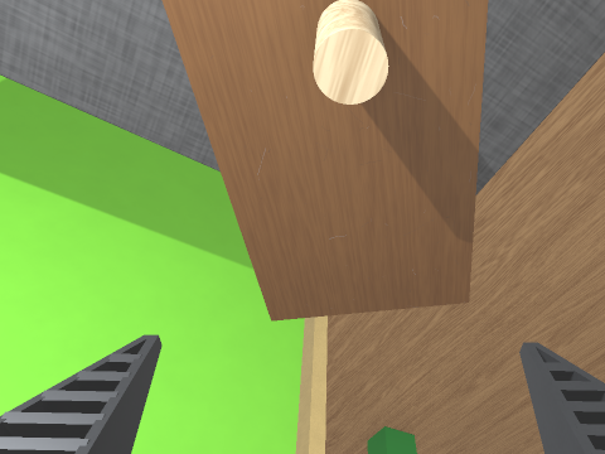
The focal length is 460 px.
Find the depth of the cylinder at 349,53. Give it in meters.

About 0.300 m from the camera.

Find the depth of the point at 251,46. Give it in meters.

About 0.385 m from the camera.

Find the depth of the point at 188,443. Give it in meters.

About 0.600 m from the camera.

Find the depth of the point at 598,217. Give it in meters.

About 1.490 m from the camera.

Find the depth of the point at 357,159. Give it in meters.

About 0.444 m from the camera.

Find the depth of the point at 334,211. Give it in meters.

About 0.484 m from the camera.

